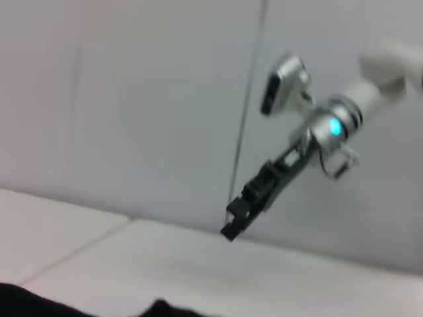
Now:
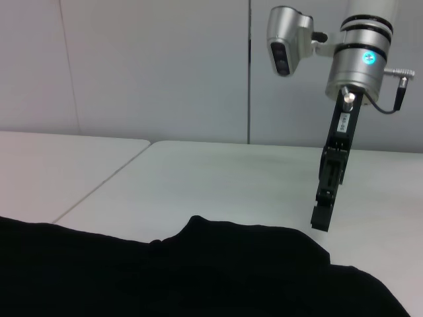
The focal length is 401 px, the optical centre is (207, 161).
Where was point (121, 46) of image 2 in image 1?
[121, 128]
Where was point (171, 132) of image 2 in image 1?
[152, 213]
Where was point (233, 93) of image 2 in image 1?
[217, 187]
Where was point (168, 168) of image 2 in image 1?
[142, 249]
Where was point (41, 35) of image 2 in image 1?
[50, 105]
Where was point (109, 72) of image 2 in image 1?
[105, 149]
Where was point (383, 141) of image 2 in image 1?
[350, 257]
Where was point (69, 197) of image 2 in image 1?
[40, 263]
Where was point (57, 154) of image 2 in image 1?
[37, 217]
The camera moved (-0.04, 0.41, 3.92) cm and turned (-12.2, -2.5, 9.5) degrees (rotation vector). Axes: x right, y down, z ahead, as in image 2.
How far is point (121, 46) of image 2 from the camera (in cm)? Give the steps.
Same point in image 1: (121, 128)
Lens distortion: small
Corrected for the turn = (121, 128) rotated by (12.2, 2.5, -9.5) degrees = (125, 54)
Disparity in y = 54 - 46 = 8 px, too small to triangulate
Depth: about 81.9 cm
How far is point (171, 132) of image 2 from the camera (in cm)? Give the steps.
Same point in image 1: (152, 213)
Lens distortion: small
Corrected for the turn = (152, 213) rotated by (12.2, 2.5, -9.5) degrees = (172, 134)
Disparity in y = 134 - 132 = 2 px, too small to triangulate
Depth: about 86.4 cm
